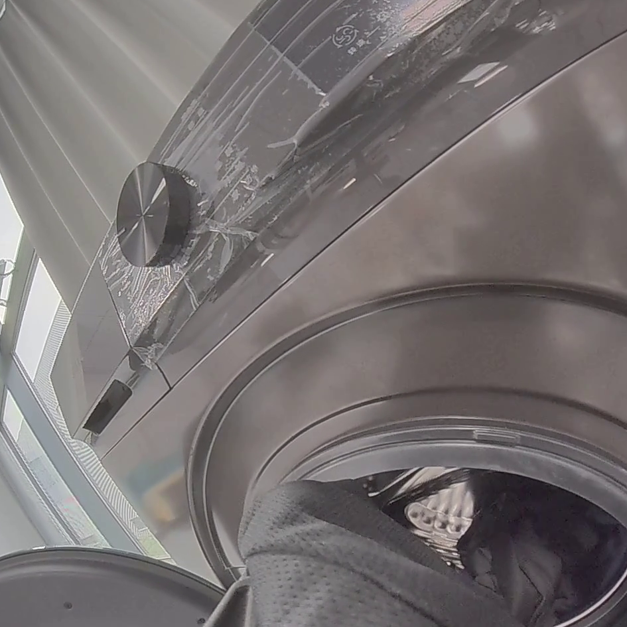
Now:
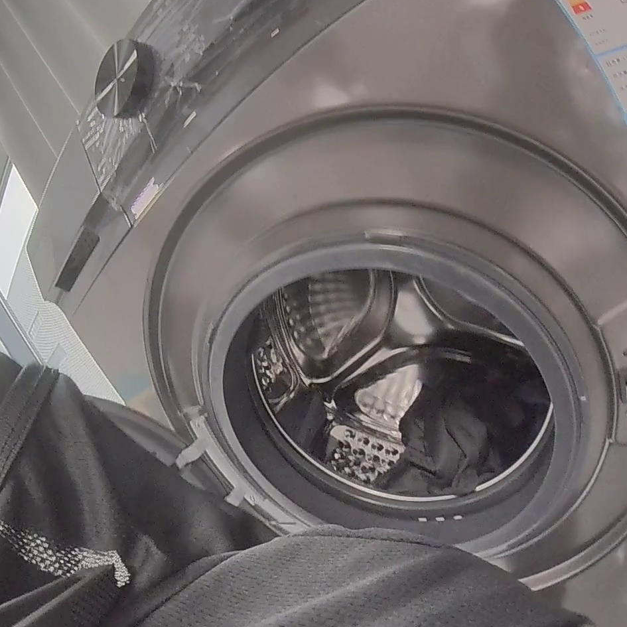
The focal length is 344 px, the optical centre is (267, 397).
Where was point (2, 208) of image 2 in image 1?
[30, 296]
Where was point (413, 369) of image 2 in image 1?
[465, 482]
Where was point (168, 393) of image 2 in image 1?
[214, 548]
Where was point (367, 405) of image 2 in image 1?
[418, 518]
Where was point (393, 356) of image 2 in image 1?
[445, 474]
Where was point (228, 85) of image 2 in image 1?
[288, 239]
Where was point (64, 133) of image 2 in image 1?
[88, 232]
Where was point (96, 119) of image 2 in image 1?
[121, 259]
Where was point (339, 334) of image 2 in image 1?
hidden
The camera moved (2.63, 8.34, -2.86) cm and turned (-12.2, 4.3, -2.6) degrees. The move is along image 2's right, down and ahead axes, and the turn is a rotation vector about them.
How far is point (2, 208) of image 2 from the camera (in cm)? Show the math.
Same point in image 1: (30, 296)
Lens distortion: too large to triangulate
Depth by eye ≈ 157.9 cm
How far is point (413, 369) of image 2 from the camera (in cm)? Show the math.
Same point in image 1: (465, 482)
Lens distortion: too large to triangulate
Depth by eye ≈ 52.0 cm
